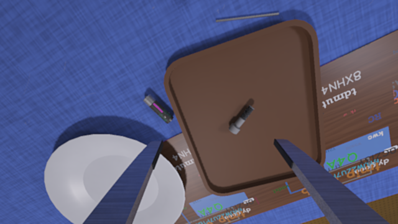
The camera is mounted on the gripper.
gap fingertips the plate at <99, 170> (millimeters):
266
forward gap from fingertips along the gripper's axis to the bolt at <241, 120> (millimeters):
114
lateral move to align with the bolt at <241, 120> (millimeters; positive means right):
+45
